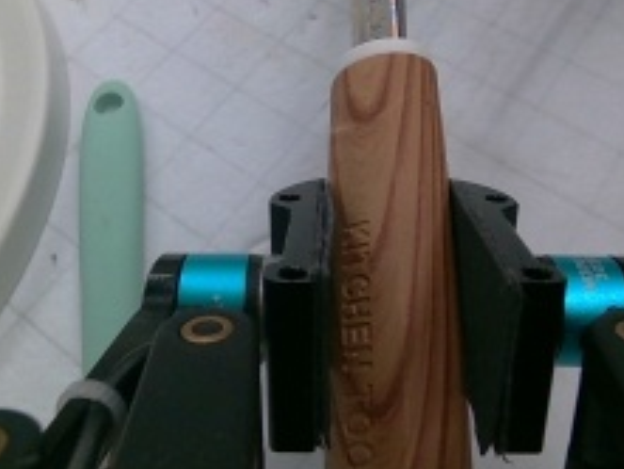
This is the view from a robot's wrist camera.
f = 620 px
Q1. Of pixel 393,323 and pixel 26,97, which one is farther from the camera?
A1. pixel 26,97

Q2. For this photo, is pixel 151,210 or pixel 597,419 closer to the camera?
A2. pixel 597,419

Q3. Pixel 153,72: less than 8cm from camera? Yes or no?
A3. No

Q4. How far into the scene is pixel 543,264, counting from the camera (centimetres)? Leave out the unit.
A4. 7.4

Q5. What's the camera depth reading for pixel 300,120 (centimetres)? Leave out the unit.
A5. 16.3

